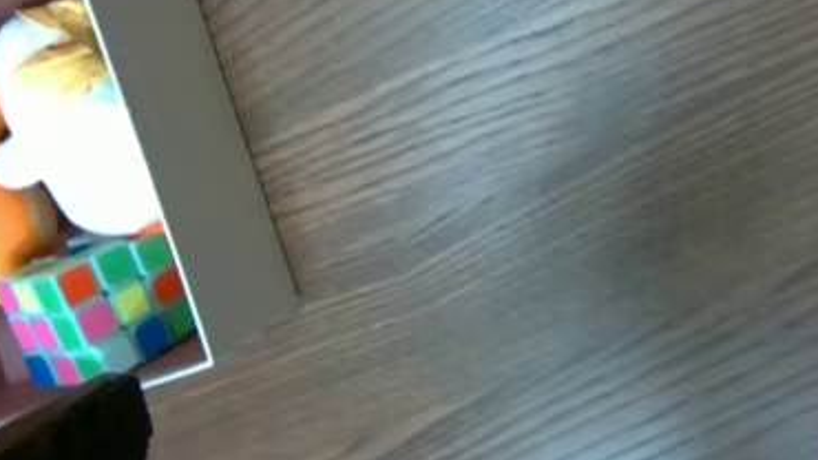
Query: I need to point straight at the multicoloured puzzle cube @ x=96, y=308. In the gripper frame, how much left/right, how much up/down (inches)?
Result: The gripper should go 6.8 in left and 5.0 in down.
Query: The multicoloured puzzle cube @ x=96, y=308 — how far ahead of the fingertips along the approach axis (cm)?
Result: 19.3 cm or so.
